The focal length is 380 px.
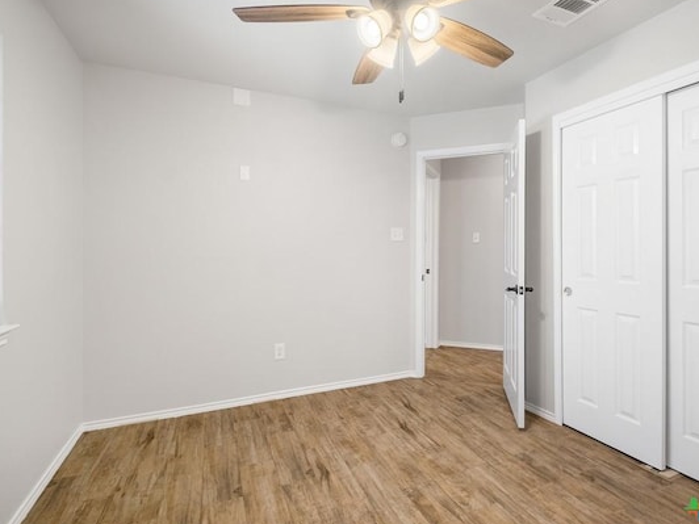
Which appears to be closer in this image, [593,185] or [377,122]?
[593,185]

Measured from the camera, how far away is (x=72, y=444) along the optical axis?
2484mm

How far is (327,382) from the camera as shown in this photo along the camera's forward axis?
3.35 metres

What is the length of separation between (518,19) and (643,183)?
3.78 ft

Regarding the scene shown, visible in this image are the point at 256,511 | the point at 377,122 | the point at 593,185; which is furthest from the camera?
the point at 377,122

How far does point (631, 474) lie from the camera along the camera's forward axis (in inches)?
76.0

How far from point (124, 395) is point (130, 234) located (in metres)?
1.12

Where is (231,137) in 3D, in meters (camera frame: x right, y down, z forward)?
(-0.91, -0.98, 3.01)

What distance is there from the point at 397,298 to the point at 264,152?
69.1 inches

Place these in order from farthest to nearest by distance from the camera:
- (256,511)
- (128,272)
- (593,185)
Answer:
(128,272) > (593,185) > (256,511)

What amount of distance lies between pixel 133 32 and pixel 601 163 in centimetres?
290

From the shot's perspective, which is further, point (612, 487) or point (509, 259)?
point (509, 259)

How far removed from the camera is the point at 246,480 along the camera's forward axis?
81.0 inches

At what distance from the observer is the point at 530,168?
2790mm

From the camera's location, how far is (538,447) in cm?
226

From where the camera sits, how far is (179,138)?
9.41ft

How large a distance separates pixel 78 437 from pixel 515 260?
3.14 meters

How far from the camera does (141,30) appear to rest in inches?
88.0

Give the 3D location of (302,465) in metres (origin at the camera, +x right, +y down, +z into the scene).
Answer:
(-0.25, 1.14, 2.17)

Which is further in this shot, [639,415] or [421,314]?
[421,314]

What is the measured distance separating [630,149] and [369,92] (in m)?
1.88

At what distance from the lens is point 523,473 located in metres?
1.98

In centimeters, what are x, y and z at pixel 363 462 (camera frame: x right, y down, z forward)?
(9, 114, 216)
